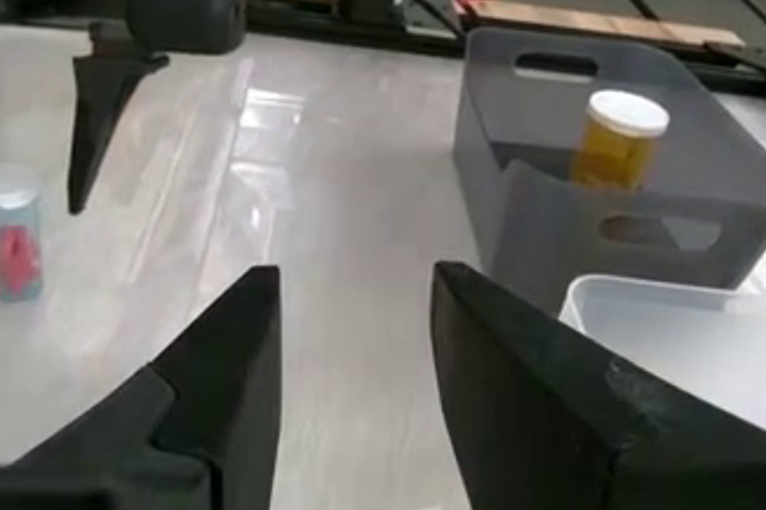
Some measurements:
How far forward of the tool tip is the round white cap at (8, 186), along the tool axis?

8.3 in

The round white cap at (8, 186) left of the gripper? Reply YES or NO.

YES

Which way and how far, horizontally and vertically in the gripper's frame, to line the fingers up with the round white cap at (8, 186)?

left 5.4 in, then down 2.6 in

